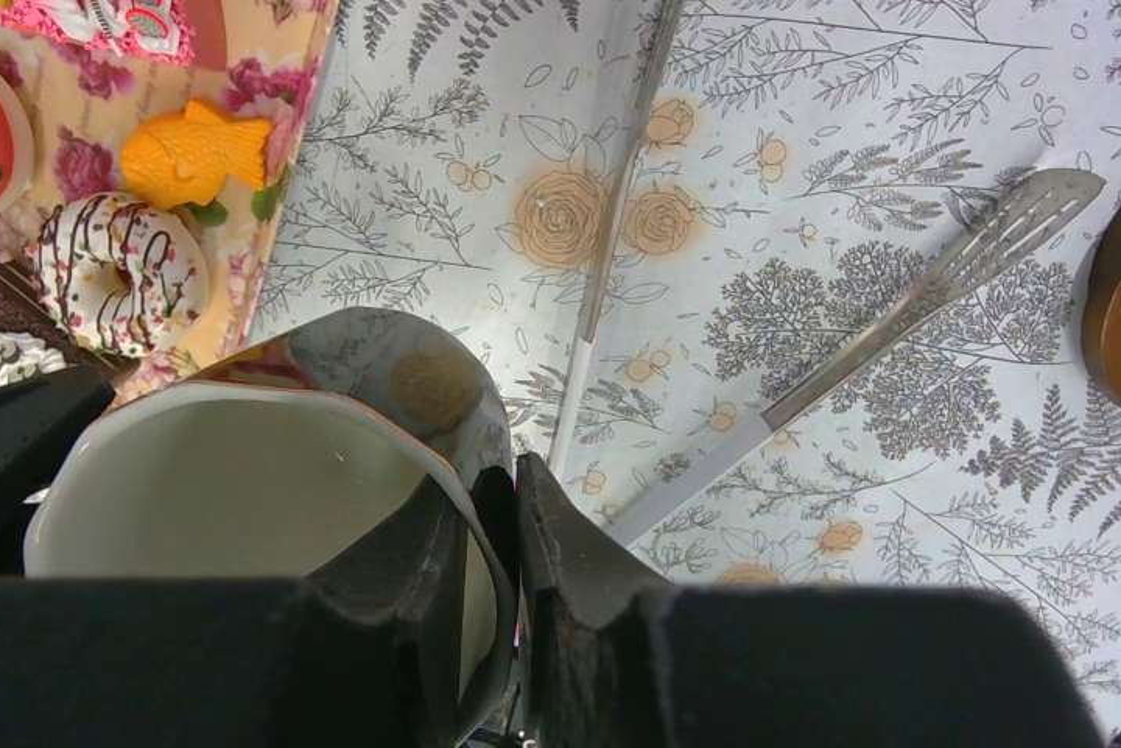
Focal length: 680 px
the metal spatula at column 917, row 304 / the long metal utensil at column 614, row 204 distance: 14.1 centimetres.
distance between the chocolate-striped donut at column 125, row 273 and the orange fish at column 193, row 153: 6.5 centimetres.
the orange fish - width: 5.5 centimetres.
viewer distance to the orange fish: 26.6 centimetres.
